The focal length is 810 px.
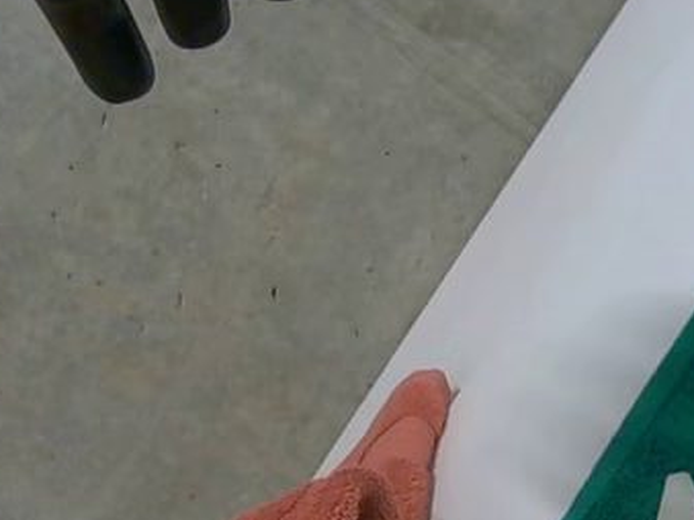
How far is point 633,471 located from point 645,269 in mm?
111

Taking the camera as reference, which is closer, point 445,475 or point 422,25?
point 445,475

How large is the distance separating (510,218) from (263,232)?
17.6 cm

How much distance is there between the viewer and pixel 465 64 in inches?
23.46

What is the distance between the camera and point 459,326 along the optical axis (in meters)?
0.49

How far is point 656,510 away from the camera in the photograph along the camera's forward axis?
0.709ft

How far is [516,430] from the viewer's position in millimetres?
337

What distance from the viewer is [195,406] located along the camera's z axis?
583mm

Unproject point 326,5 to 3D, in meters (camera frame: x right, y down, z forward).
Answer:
(-0.014, -0.181, 0.579)

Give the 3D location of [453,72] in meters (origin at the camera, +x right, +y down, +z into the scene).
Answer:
(0.079, -0.139, 0.595)

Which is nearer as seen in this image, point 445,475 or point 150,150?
point 445,475

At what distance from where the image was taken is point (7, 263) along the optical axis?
0.56 m

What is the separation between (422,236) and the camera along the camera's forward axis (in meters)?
0.60

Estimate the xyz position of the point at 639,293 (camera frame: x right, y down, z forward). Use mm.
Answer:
(117, 13, 312)

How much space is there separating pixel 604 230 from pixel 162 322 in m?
0.33

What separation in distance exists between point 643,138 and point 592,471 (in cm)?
21.4

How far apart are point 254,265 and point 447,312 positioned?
0.14 m

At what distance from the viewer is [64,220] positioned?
0.56 m

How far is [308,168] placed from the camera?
0.58 m

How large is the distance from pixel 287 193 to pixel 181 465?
209 millimetres
